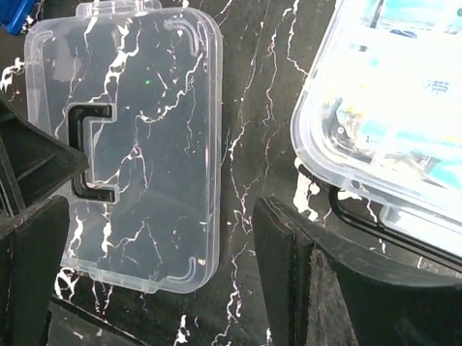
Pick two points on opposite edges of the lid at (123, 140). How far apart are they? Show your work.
Physical size ≈ 26.3 cm
Endpoints: (123, 0), (123, 285)
Size in the image = 285 − 0 = 285 px
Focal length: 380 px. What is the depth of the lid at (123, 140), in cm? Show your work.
Depth = focal length × physical size ÷ size in the image = 380 × 26.3 ÷ 285 = 35.1 cm
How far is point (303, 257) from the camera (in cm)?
9.2
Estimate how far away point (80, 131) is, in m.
0.314
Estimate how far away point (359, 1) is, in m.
0.155
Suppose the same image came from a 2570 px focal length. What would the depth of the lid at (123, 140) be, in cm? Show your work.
Depth = focal length × physical size ÷ size in the image = 2570 × 26.3 ÷ 285 = 237.2 cm
